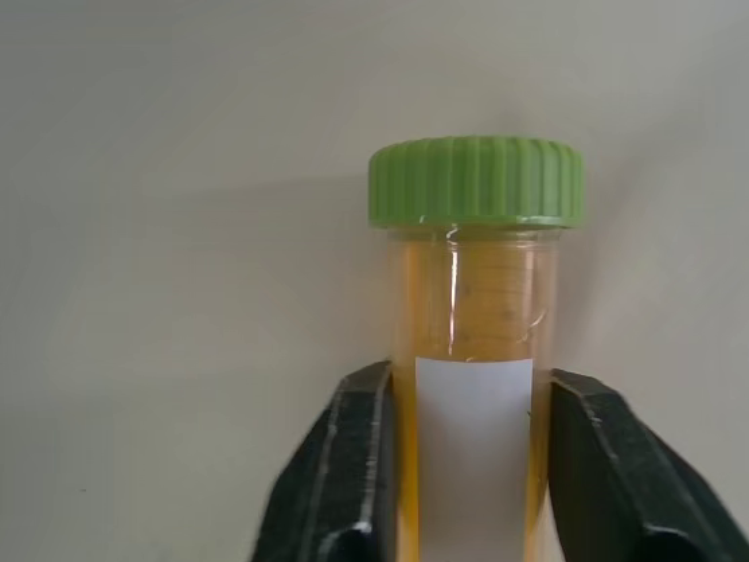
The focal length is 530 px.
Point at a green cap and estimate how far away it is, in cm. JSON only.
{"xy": [452, 180], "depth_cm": 7.5}
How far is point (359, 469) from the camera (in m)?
0.066
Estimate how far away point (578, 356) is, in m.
0.115
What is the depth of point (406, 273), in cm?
8.6
